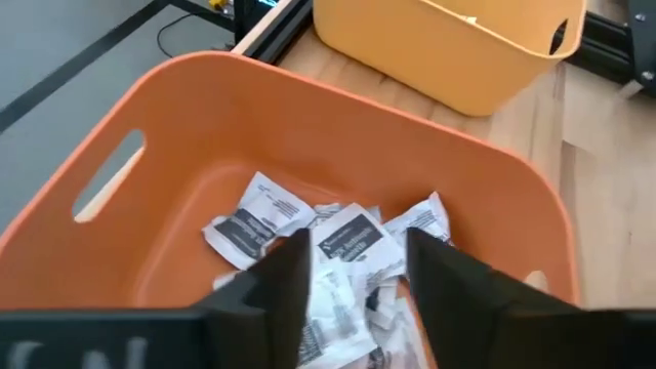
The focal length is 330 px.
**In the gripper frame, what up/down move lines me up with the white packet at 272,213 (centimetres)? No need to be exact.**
down 3 centimetres

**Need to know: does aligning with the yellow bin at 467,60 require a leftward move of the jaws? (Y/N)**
N

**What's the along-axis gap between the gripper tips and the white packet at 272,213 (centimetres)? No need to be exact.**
about 9 centimetres

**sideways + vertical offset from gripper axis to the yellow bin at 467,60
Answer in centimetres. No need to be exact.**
right 9 centimetres / up 6 centimetres

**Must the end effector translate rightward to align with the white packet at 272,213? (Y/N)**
N

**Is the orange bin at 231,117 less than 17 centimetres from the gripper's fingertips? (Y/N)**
Y

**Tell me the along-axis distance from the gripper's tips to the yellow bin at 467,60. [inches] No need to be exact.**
about 6 inches

